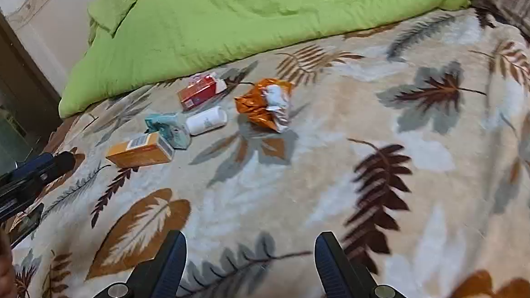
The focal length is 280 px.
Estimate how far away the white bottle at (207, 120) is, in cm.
43.6
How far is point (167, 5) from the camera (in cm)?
60.0
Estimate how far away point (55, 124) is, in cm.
108.5
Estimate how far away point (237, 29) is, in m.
0.567
